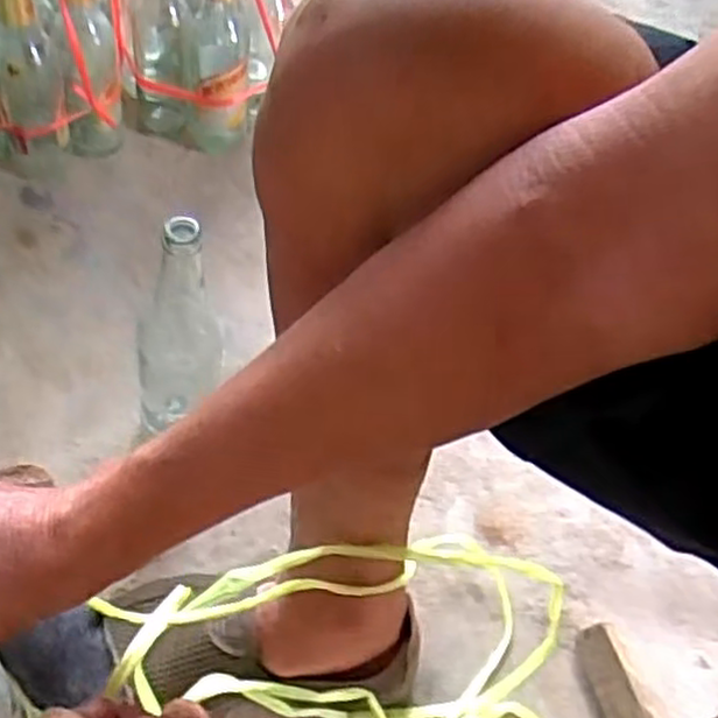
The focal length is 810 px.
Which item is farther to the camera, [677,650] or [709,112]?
[677,650]

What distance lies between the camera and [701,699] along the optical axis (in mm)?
729

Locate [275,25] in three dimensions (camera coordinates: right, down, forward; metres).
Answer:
(-0.100, -0.407, 0.948)

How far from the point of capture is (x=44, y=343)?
0.79 m

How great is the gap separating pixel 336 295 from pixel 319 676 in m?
0.37

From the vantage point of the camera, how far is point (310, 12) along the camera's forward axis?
13.23 inches

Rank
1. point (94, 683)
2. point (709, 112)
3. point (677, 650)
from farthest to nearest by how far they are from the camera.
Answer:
point (677, 650) → point (94, 683) → point (709, 112)

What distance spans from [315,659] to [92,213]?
57.8 cm

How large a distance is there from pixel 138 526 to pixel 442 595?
433mm

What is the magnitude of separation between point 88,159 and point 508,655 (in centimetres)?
70.3

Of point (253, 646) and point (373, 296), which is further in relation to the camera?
point (253, 646)

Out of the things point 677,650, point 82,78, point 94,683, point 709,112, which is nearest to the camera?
point 709,112

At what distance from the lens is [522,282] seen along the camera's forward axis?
0.968 feet

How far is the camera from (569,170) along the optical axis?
289mm

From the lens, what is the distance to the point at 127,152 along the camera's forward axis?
0.98 metres

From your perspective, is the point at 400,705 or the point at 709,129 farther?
the point at 400,705

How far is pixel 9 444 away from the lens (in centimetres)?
73.5

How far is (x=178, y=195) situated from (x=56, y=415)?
1.121 ft

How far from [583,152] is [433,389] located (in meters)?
0.10

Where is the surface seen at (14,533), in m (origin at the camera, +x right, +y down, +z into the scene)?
(-0.149, 0.075, 0.346)

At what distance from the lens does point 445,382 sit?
313mm

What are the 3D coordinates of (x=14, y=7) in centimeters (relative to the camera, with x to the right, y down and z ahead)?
(-35.4, -36.2, 76.8)

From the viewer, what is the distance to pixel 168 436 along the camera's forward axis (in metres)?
0.34
